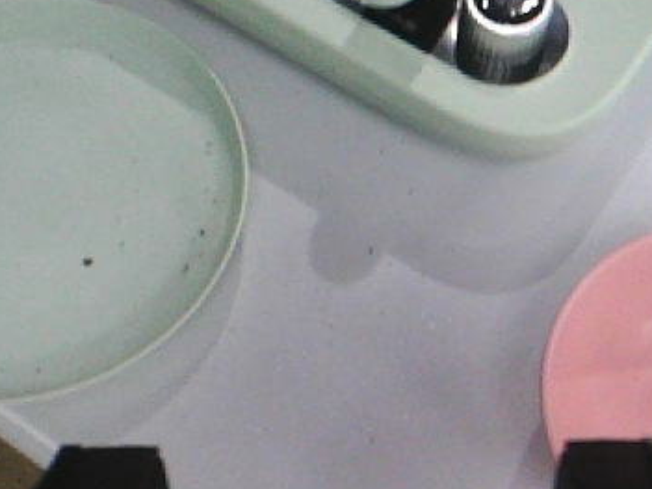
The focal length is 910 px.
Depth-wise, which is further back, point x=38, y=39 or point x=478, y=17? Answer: point x=38, y=39
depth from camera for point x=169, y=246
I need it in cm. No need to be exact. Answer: 38
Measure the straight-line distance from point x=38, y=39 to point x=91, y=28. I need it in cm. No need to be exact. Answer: 3
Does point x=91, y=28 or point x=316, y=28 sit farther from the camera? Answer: point x=91, y=28
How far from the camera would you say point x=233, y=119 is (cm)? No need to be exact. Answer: 38
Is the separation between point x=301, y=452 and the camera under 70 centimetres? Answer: yep
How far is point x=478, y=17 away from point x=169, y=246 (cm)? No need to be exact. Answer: 15
